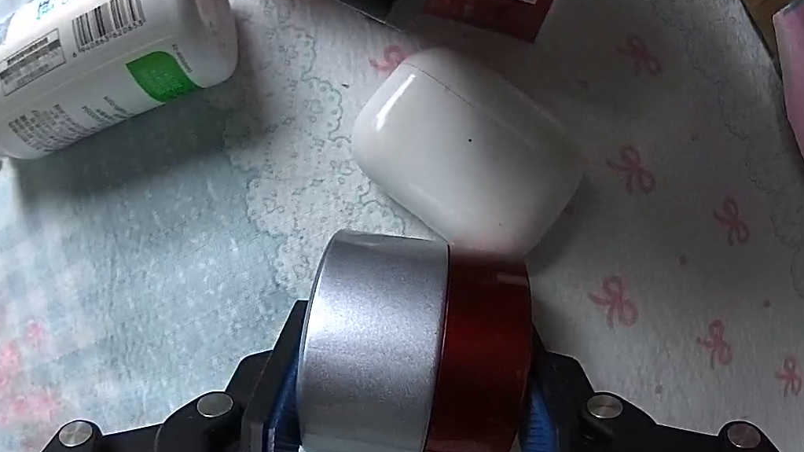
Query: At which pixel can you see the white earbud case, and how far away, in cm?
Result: <464, 148>, 12.2 cm
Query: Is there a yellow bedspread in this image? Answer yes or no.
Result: No
